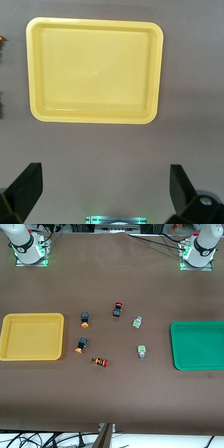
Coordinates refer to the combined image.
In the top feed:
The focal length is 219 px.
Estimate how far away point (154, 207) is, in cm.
68.1
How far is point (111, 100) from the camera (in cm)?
59.5
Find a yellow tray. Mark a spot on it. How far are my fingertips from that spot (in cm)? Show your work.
Where the fingertips would meet: pixel (108, 169), depth: about 16.4 cm
Yellow tray: pixel (93, 68), depth: about 57.2 cm
Ahead = object depth - fingertip depth = 57.2 - 16.4 = 40.8 cm
Right of the fingertips: about -6.6 cm
Down from the fingertips: about -11.4 cm
Straight-line distance = sqrt(ahead^2 + right^2 + down^2) = sqrt(40.8^2 + (-6.6)^2 + (-11.4)^2) = 42.9 cm
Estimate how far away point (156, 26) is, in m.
0.525
